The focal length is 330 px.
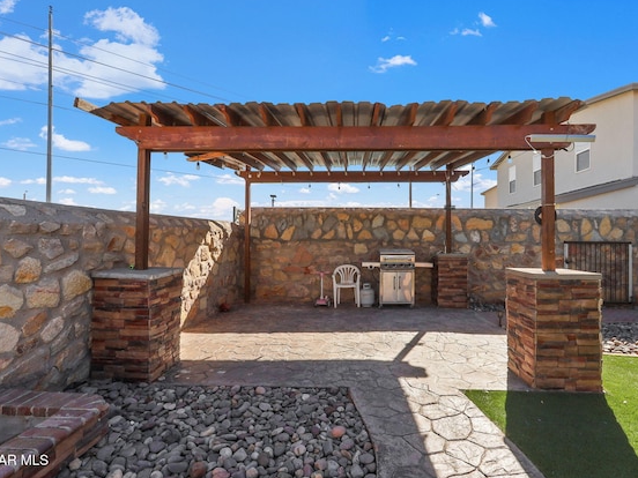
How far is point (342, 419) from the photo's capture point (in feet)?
8.27

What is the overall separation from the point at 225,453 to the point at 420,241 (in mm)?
5814

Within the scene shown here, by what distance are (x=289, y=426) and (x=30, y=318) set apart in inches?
86.7

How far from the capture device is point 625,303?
639cm

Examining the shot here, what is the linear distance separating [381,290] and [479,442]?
4.36m

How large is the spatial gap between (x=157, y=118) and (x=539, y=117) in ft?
13.3

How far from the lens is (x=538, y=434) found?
2.28 metres

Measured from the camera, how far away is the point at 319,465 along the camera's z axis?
2012mm

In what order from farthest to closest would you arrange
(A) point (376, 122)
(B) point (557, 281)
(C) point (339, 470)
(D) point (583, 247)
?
(D) point (583, 247)
(A) point (376, 122)
(B) point (557, 281)
(C) point (339, 470)

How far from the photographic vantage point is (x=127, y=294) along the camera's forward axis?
3242mm

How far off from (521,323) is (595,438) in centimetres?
114

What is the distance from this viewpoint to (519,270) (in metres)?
3.31

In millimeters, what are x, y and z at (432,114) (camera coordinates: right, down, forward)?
(1180, -1281, 3277)

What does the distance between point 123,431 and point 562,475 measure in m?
2.91

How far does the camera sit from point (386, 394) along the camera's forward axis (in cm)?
286

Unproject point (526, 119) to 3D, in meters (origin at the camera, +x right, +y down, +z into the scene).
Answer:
(2.13, -1.22, 3.20)

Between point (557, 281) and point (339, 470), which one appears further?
point (557, 281)

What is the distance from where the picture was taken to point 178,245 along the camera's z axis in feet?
16.4

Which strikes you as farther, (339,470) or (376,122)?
(376,122)

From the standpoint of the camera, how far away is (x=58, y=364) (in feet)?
9.65

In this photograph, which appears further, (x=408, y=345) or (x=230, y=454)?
(x=408, y=345)

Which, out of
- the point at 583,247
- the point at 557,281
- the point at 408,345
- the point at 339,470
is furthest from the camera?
the point at 583,247

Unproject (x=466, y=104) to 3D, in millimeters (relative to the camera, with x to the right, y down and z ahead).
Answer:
(1417, -1290, 3026)
